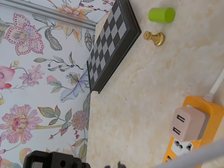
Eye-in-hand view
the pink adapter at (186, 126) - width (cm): 5.0
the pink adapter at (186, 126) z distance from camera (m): 0.209
